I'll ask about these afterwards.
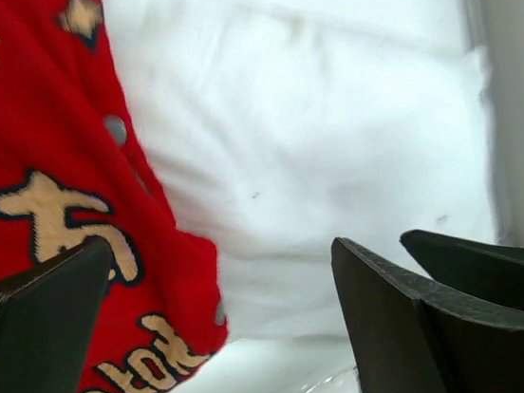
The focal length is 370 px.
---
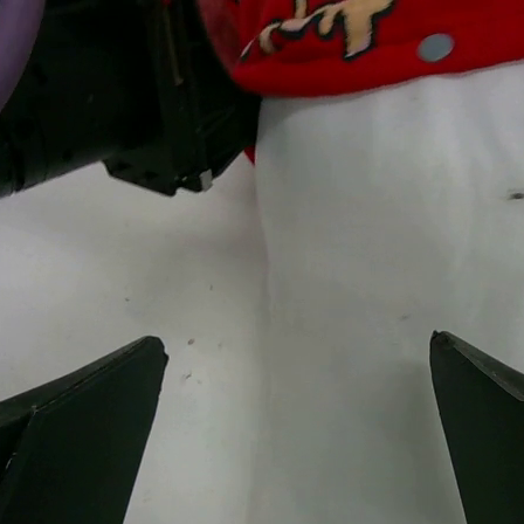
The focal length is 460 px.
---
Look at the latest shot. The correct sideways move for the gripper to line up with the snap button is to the right.
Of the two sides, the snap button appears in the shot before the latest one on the left.
